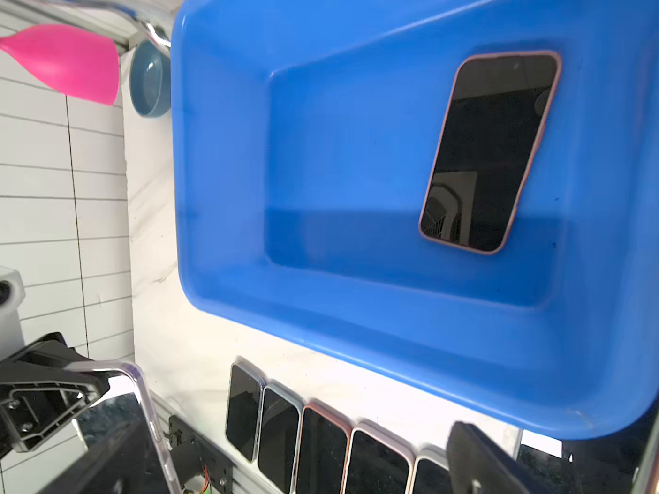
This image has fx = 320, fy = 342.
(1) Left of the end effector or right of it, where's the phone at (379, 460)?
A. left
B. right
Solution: B
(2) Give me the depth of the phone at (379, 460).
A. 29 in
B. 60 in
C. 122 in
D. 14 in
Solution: D
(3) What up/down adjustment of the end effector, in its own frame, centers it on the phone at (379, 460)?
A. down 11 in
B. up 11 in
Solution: A
